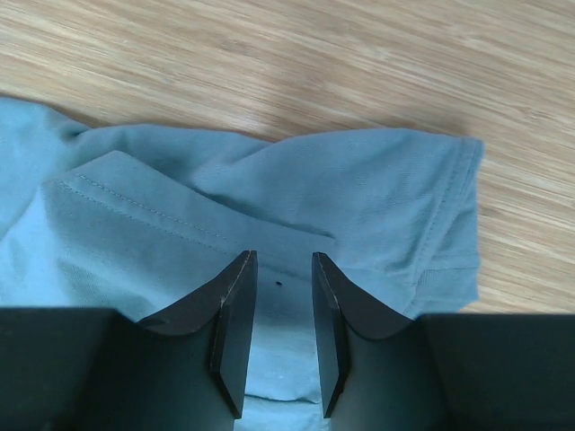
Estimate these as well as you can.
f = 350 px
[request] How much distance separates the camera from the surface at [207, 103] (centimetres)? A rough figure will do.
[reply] 17 centimetres
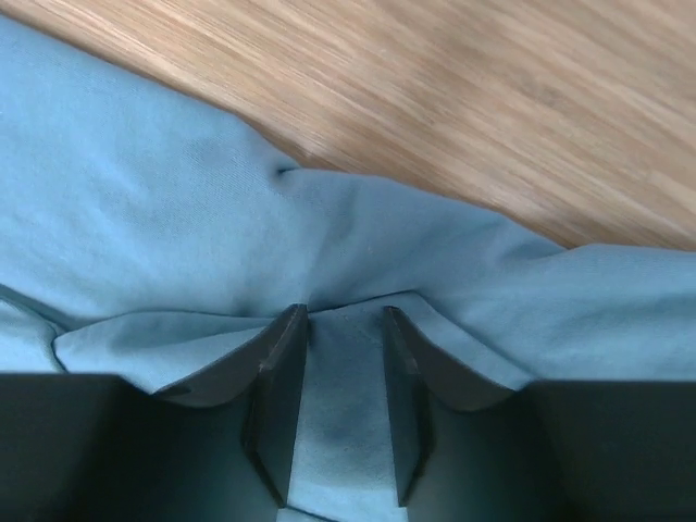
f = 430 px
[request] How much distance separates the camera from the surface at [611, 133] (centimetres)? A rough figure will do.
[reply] 14 centimetres
